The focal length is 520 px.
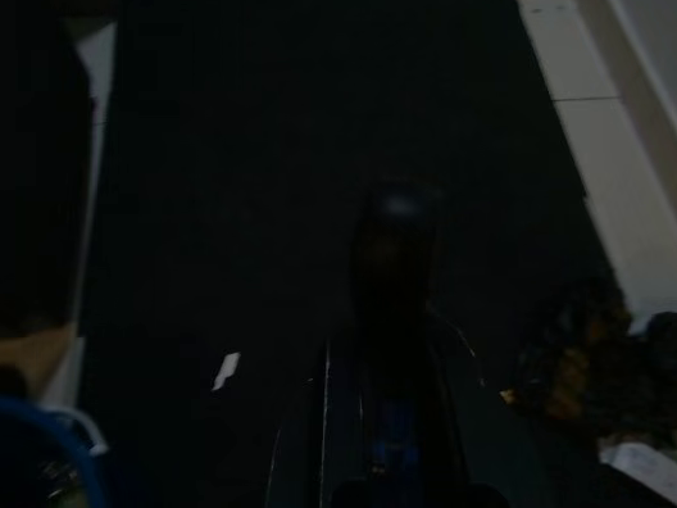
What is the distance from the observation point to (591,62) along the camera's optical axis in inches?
40.58

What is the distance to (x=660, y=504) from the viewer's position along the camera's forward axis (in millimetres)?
692

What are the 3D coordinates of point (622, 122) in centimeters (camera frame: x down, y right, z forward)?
(-25.4, 54.9, 97.7)

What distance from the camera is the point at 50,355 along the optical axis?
0.74m

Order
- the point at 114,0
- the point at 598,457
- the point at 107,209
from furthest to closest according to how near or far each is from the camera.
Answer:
the point at 114,0
the point at 107,209
the point at 598,457

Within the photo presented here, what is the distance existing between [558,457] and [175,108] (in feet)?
2.72

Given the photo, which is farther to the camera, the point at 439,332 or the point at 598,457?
the point at 598,457

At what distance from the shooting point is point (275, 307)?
78.5 cm

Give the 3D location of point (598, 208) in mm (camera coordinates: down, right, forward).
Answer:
(-80, 456, 896)

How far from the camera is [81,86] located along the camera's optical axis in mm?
848

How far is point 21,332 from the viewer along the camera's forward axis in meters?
0.72

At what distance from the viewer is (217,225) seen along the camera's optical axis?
83.4cm

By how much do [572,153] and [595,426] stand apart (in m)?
0.48

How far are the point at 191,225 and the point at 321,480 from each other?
804 mm

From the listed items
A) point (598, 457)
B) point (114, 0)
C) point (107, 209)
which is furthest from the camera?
point (114, 0)

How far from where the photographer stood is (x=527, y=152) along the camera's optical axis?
926 mm

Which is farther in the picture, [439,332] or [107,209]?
[107,209]

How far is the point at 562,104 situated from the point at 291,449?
1061 millimetres

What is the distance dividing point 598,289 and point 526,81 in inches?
17.93

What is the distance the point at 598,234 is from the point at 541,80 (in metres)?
0.34

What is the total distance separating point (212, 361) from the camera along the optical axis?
749 millimetres

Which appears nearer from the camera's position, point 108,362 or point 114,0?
point 108,362

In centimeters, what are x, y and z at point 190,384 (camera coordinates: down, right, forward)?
(18.2, -20.8, 73.5)
